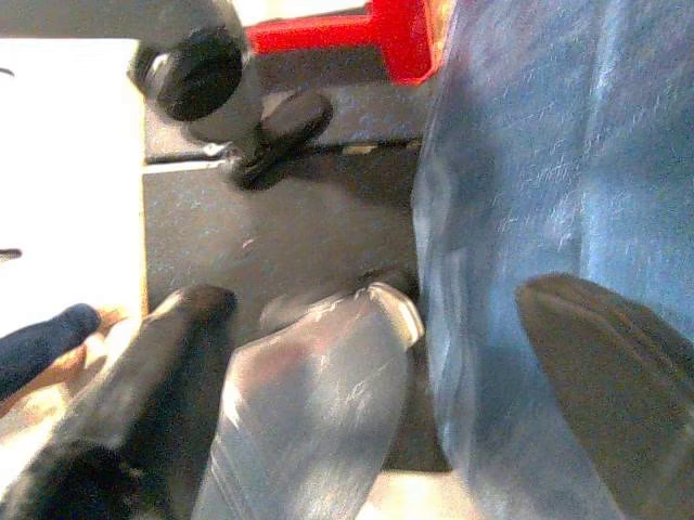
**Looking at this photo, what's the depth of the surface at (645, 127) (cm)?**
12.1

**Is the surface at (308, 419) more in the foreground than the surface at (94, 488)? Answer yes or no.**
no

**For this image, determine the depth of the surface at (197, 81). Use cm.**
31.6

**Can you tell how far the surface at (591, 447) is from the camera (cm)?**
7.9

**At what distance from the camera does the surface at (357, 211) appear (cm)?**
65.4

**depth of the surface at (144, 230)
Use cm.**
74.7

